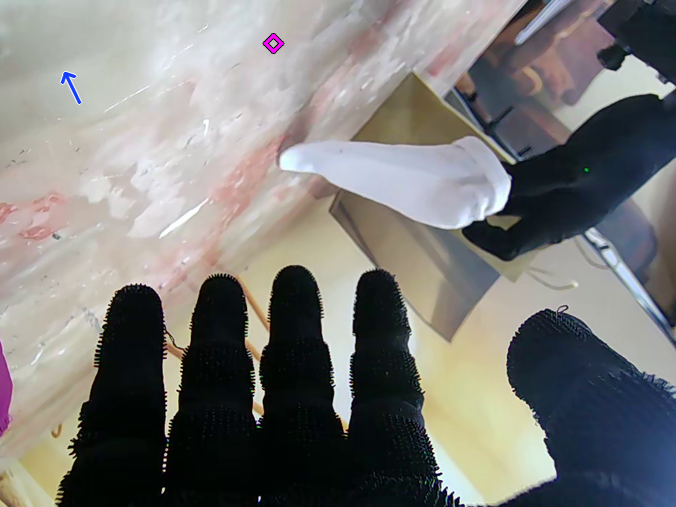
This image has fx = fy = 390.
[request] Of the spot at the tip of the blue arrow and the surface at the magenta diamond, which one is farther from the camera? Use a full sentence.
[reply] Of the pair the surface at the magenta diamond and the spot at the tip of the blue arrow, the one farther out is the surface at the magenta diamond.
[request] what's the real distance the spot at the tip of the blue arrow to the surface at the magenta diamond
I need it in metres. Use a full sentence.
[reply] The direct distance between the spot at the tip of the blue arrow and the surface at the magenta diamond works out to 0.104 m.
